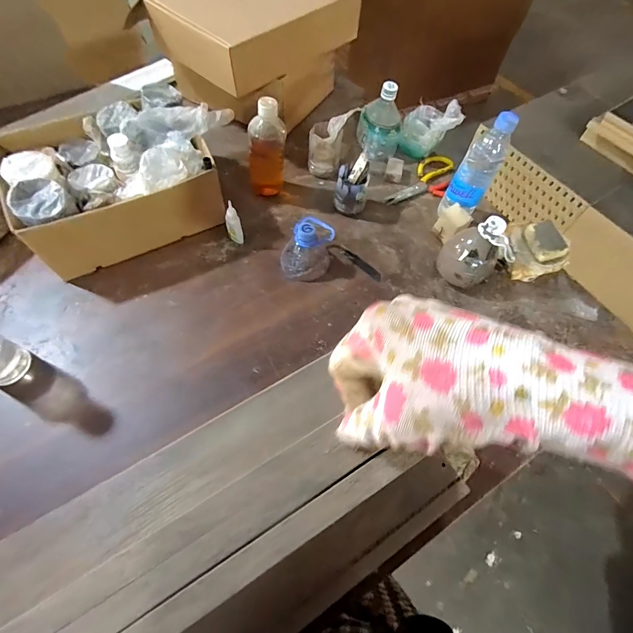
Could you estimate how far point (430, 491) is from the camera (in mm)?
413

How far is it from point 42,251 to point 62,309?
9.8cm

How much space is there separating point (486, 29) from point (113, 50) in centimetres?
177.0

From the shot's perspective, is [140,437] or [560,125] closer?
[140,437]

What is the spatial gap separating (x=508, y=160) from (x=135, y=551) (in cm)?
154.8

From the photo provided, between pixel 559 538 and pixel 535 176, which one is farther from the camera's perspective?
pixel 535 176

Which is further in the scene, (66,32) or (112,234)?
(66,32)

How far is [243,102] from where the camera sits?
2.640 feet

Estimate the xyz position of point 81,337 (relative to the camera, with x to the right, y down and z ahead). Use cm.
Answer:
(-37.9, 3.5, 56.8)

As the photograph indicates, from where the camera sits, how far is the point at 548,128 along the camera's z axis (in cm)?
130.5

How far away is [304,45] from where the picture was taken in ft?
2.29

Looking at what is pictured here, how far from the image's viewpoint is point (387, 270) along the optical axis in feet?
2.15

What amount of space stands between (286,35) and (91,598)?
2.704 ft

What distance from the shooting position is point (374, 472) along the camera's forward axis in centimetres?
20.0

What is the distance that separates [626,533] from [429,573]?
2.051 feet

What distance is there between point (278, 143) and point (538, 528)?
4.454ft

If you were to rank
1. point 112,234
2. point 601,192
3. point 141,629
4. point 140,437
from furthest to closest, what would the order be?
point 601,192, point 112,234, point 140,437, point 141,629

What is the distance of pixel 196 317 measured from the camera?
0.59m

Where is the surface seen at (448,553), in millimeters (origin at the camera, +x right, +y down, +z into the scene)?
(418, 750, 1080)

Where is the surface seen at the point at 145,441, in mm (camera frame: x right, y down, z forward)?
(-248, 182, 505)

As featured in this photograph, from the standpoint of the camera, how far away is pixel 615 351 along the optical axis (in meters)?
0.60

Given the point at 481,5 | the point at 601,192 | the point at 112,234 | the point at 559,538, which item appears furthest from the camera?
the point at 481,5

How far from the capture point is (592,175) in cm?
123.8
